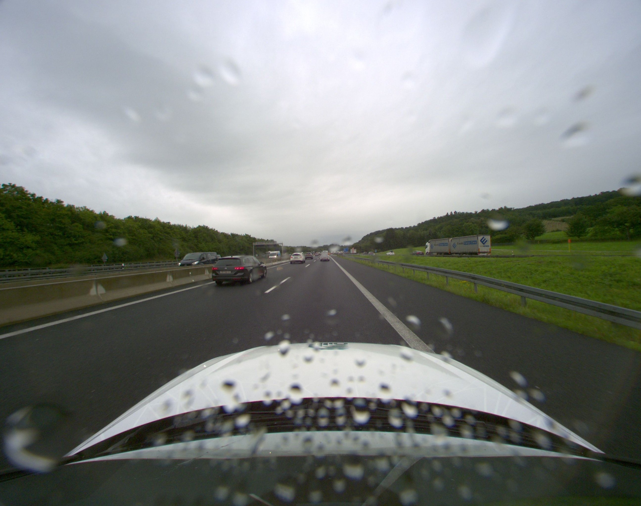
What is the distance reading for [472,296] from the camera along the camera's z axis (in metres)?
7.89

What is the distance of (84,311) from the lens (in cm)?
667

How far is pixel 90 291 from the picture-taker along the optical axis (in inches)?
294

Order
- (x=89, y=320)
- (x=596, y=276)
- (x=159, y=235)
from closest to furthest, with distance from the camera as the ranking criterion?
1. (x=89, y=320)
2. (x=596, y=276)
3. (x=159, y=235)

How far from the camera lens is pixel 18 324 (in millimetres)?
5481

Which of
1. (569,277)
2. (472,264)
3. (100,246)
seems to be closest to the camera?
(569,277)

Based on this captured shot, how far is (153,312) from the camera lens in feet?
21.3

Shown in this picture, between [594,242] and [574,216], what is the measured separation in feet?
31.8

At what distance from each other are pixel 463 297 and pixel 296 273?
38.6ft

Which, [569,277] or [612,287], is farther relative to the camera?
[569,277]

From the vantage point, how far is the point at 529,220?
64785mm

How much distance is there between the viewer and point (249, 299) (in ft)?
26.7

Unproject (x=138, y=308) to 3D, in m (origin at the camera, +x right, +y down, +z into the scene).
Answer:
(-5.48, 1.65, 7.07)

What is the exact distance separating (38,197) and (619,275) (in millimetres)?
77310

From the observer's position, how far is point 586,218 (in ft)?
189

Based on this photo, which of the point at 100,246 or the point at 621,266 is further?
the point at 100,246

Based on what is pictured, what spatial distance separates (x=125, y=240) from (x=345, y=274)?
202 feet

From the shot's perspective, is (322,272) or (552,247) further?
(552,247)

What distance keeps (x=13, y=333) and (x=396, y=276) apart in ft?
47.2

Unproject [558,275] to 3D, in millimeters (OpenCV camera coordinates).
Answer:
(9283, 925, 9546)

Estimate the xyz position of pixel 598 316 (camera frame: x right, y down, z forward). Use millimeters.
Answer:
(5227, 1224, 4585)

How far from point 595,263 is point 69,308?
18.5 metres

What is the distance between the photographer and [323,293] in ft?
29.8
